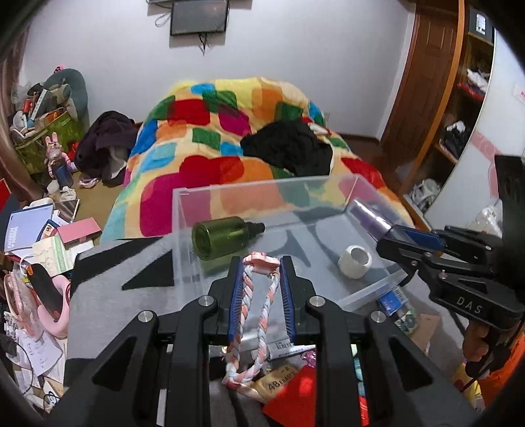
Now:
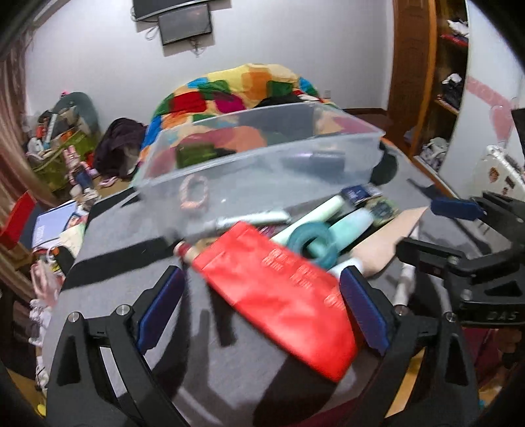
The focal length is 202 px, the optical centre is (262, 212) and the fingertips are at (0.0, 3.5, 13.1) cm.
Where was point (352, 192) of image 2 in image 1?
[387, 302]
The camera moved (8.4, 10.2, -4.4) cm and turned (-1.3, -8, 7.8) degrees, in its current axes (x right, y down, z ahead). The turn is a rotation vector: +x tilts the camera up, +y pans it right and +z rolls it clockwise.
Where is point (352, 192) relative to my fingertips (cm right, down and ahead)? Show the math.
In image 1: (387, 302)
Lens distortion: too large to triangulate
Depth ≈ 21.1 cm
Right of the camera ≈ 10.2 cm
Down from the camera ≈ -2.1 cm
Offset = (right, down, depth) − fingertips = (10.2, -2.1, 21.1) − (0.0, 3.5, 13.1) = (10.2, -5.6, 8.0) cm
Is that point where the fingertips would close? no
